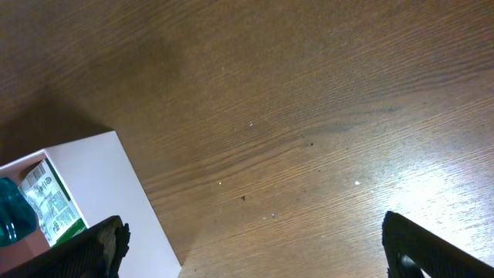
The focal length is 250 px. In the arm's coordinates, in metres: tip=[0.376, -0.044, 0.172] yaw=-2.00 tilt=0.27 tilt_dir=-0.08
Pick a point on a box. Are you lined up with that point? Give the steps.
Box: at (89, 162)
Going straight down, the gripper lands at: (261, 141)
Gap right in the image ≈ -0.157 m
Gap up in the image ≈ -0.012 m
Image right, in the arm's axes = (cos(yaw), sin(yaw)) = (cos(-2.00), sin(-2.00)) = (-0.416, -0.909)
Image up, in the arm's axes = (-sin(yaw), cos(yaw)) = (0.909, -0.416)
Move = gap right · image right + gap up · image up = -0.157 · (-0.416, -0.909) + (-0.012) · (0.909, -0.416) = (0.054, 0.148) m
Target = tip + move = (0.376, -0.044) + (0.054, 0.148) = (0.430, 0.104) m
Length of the move = √(0.054² + 0.148²) = 0.158 m
Lined up (within 0.02 m)? 0.158 ≥ 0.02, so no
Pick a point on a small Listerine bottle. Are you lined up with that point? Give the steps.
Small Listerine bottle: at (18, 215)
Going straight down, the gripper lands at: (261, 141)
Gap right in the image ≈ -0.288 m
Gap up in the image ≈ -0.092 m
Image right, in the arm's axes = (cos(yaw), sin(yaw)) = (cos(-2.00), sin(-2.00)) = (-0.416, -0.909)
Image up, in the arm's axes = (-sin(yaw), cos(yaw)) = (0.909, -0.416)
Move = gap right · image right + gap up · image up = -0.288 · (-0.416, -0.909) + (-0.092) · (0.909, -0.416) = (0.036, 0.300) m
Target = tip + move = (0.376, -0.044) + (0.036, 0.300) = (0.412, 0.256) m
Length of the move = √(0.036² + 0.300²) = 0.302 m
Lined up (within 0.02 m)? 0.302 ≥ 0.02, so no
